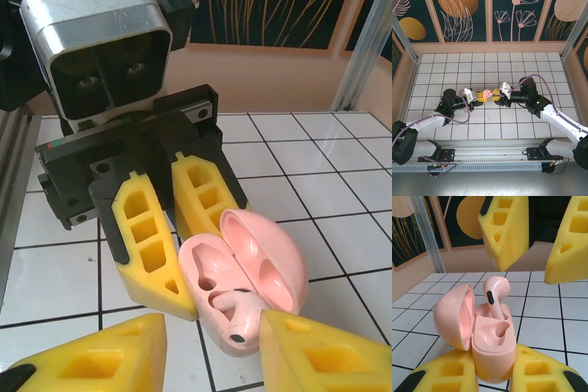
1. What lateral offset do the fingertips have to make up to be aligned with the earbud at column 238, row 316 (cm)? Answer in JSON. Count right as positive.
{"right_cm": 0.9}
2. How far does the TCP still need to travel forward to reach the level of the earbud at column 238, row 316 (cm)? Answer in JSON.
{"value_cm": 1.4}
